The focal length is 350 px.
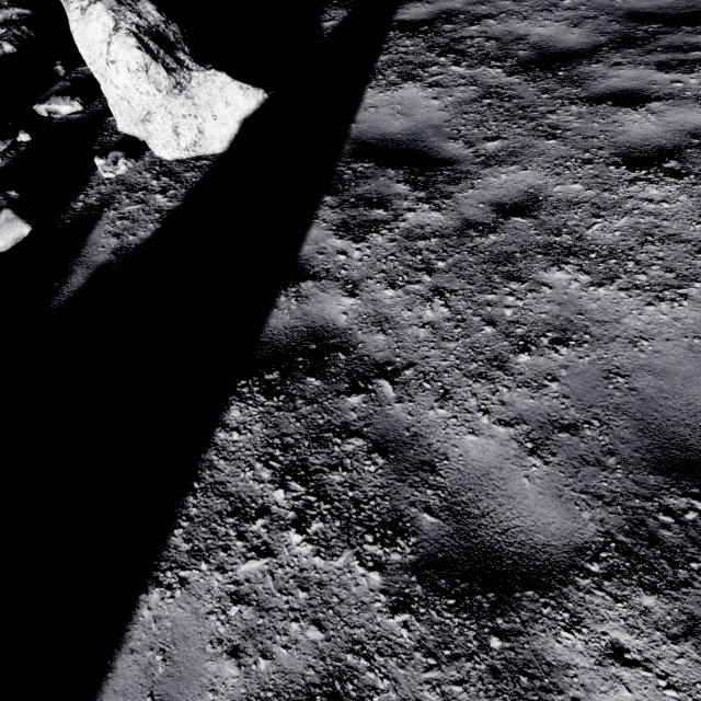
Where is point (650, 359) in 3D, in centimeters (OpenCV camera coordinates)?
(218, 7, 255)

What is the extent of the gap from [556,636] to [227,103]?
5941 mm

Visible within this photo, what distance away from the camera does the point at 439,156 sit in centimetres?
393

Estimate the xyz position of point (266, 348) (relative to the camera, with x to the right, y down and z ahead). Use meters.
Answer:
(-0.74, -0.01, 3.09)

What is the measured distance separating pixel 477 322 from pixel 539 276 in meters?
0.70

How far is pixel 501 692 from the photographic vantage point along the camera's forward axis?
75.3 inches

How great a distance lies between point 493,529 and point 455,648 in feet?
2.26

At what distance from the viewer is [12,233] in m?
3.91

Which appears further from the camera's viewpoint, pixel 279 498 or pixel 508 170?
pixel 508 170

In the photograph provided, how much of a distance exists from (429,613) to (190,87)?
5.80 meters

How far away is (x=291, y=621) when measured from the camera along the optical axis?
7.08ft

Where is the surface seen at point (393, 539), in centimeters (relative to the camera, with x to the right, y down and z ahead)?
(28, 124, 230)

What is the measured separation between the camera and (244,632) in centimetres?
216

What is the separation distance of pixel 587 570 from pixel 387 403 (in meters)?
1.57

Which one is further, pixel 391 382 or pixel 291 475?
pixel 391 382

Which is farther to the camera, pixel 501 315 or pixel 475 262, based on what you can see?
pixel 475 262

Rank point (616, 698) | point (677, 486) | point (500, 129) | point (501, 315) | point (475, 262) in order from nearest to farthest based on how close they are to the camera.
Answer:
point (616, 698) < point (677, 486) < point (501, 315) < point (475, 262) < point (500, 129)

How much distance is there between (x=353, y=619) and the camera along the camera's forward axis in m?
2.13

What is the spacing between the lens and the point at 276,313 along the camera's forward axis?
10.7 ft

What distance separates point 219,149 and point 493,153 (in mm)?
3392

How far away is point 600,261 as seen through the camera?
298cm

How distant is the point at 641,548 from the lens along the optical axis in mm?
2055

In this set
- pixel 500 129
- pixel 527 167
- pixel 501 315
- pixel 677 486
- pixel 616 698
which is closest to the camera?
pixel 616 698
